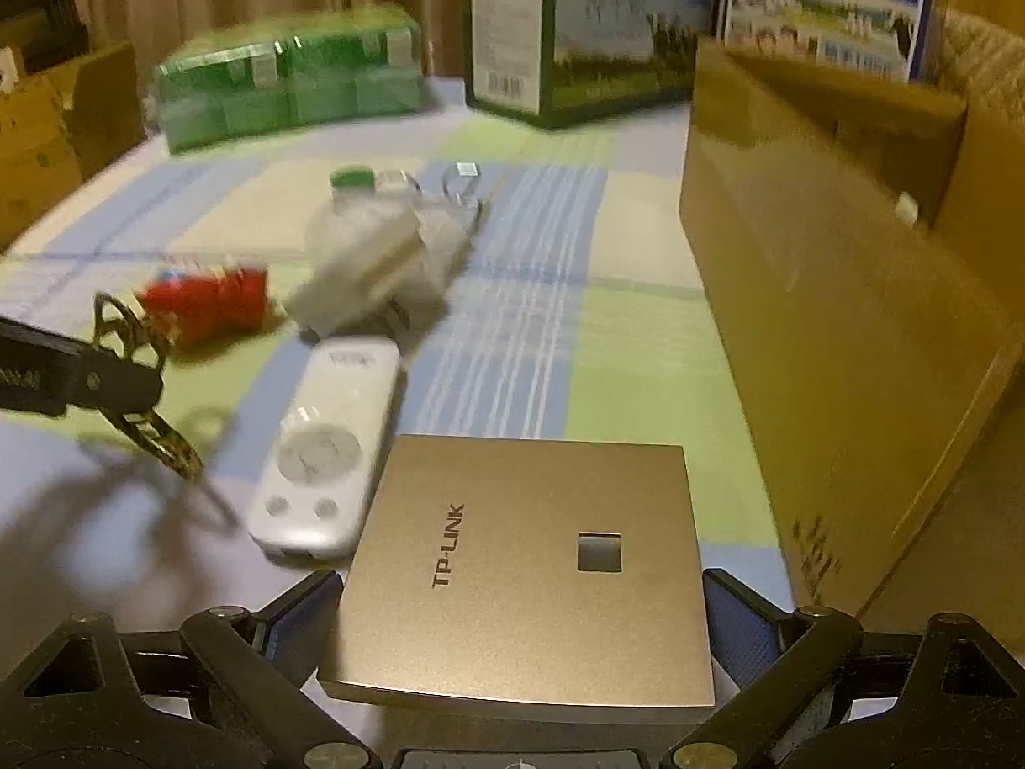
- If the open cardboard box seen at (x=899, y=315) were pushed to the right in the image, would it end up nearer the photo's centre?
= no
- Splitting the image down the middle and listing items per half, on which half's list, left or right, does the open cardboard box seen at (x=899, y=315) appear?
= right
